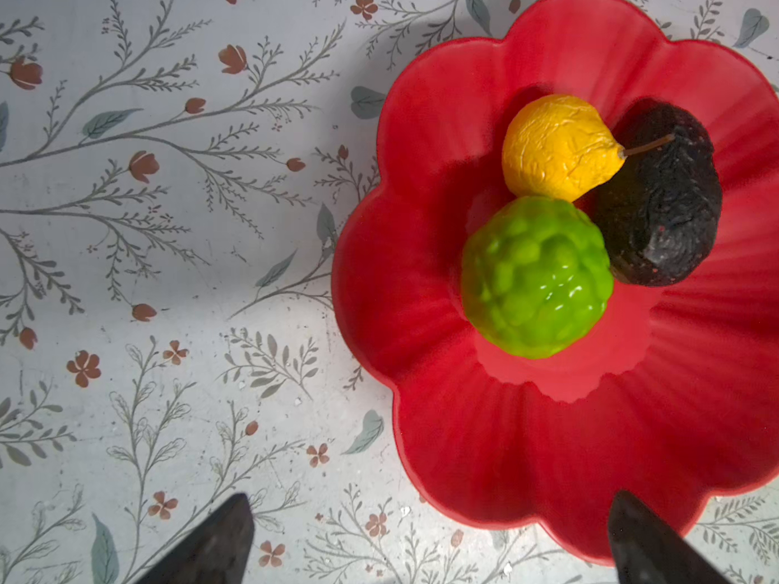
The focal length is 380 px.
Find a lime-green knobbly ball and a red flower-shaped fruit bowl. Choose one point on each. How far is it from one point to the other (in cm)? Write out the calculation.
Lime-green knobbly ball: at (538, 282), depth: about 15.7 cm
Red flower-shaped fruit bowl: at (669, 411), depth: about 21.7 cm
Offset across the image: about 11.4 cm
Depth offset = 21.7 - 15.7 = 6.0 cm
Distance = sqrt(offset across the image^2 + depth offset^2) = sqrt(11.4^2 + 6.0^2) = 12.9 cm
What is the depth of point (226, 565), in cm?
8.3
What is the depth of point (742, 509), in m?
0.238
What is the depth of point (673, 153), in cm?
18.3
